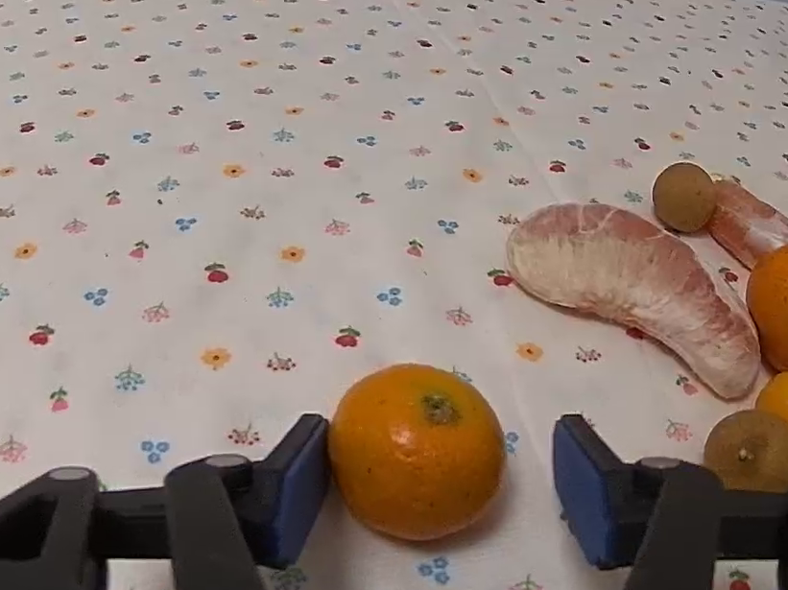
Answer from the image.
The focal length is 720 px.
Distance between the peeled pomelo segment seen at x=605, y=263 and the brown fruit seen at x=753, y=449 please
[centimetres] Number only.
7.8
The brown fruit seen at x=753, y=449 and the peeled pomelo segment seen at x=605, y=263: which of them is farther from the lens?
peeled pomelo segment
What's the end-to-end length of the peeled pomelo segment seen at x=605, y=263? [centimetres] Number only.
8.6
